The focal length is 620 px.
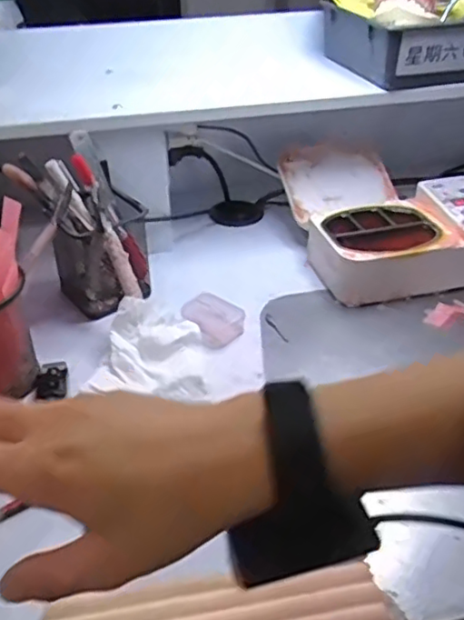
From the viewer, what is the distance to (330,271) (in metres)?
0.611

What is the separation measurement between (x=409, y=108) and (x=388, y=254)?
0.662 ft

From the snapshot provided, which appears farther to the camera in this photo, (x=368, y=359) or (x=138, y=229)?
(x=138, y=229)

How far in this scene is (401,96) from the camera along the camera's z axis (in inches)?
25.54

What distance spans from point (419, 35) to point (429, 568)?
492mm

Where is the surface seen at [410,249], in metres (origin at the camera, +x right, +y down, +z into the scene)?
(0.171, -0.058, 0.591)

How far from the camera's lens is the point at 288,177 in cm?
72.1

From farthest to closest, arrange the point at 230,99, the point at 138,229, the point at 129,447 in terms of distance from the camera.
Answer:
the point at 230,99
the point at 138,229
the point at 129,447

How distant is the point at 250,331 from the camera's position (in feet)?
1.899

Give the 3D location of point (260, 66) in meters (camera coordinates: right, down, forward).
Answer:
(0.036, -0.305, 0.756)

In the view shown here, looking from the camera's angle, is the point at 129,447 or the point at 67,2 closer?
the point at 129,447

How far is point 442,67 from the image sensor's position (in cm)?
63.7

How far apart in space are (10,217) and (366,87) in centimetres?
41.5

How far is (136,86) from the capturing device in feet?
2.479

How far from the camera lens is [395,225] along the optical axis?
63.1 centimetres

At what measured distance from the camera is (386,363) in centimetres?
54.8

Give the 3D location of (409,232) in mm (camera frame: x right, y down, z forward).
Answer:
(179, -78, 621)

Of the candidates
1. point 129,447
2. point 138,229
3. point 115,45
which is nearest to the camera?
point 129,447

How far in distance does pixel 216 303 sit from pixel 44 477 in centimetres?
33.8

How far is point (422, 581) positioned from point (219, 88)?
0.614 meters

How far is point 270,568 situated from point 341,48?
606mm

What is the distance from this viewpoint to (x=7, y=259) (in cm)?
47.6
